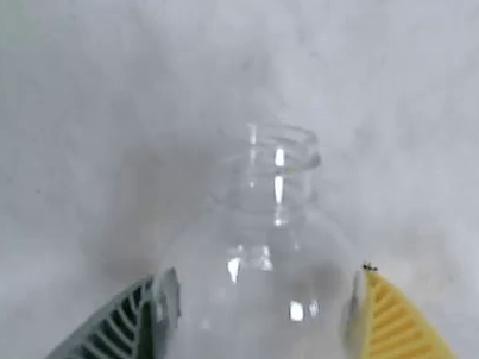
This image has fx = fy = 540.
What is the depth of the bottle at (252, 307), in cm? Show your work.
True span ≈ 4.6 cm
Edge pixels: (157, 305), (349, 311)
Apparent span = √((349 − 157)² + (311 − 305)²) = 192 px
Depth = focal length × true span ÷ apparent span = 540 × 4.6 ÷ 192 = 12.9 cm
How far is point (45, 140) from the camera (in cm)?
12.6
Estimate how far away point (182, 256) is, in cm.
13.0
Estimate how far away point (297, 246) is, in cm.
12.8
